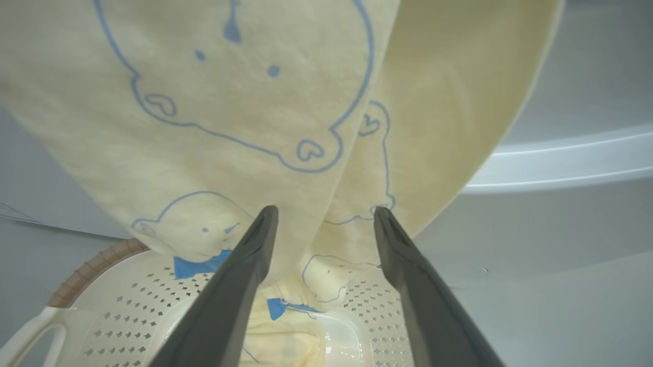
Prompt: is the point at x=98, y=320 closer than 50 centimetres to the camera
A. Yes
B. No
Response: A. Yes

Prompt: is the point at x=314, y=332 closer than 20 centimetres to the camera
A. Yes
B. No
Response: B. No

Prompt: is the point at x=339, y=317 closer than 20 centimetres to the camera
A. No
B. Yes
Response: A. No

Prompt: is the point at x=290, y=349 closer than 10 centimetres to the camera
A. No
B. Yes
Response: A. No

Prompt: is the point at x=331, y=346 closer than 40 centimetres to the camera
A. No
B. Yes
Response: B. Yes

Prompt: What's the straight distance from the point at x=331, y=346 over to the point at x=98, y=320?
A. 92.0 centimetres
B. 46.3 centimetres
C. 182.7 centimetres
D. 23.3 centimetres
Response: D. 23.3 centimetres

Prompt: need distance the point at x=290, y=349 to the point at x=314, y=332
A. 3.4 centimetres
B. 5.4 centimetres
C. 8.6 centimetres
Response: A. 3.4 centimetres

